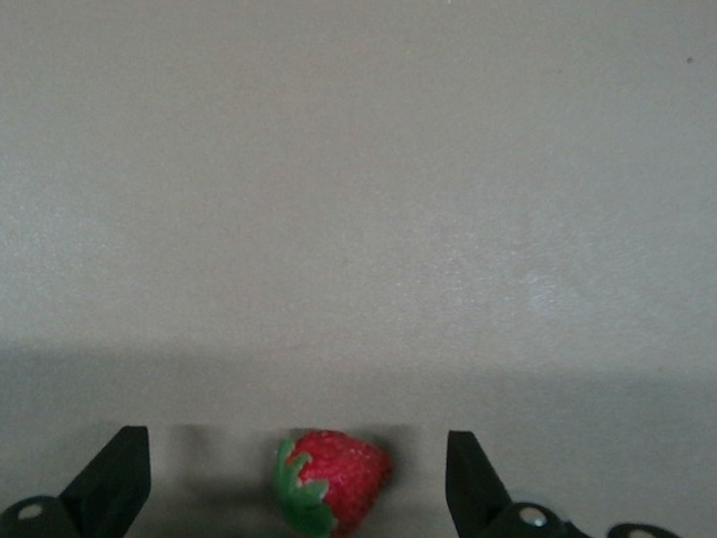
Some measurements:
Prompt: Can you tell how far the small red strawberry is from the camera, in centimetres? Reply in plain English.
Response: Approximately 14.6 centimetres.

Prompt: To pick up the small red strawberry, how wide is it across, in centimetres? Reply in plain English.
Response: Probably around 3.2 centimetres.

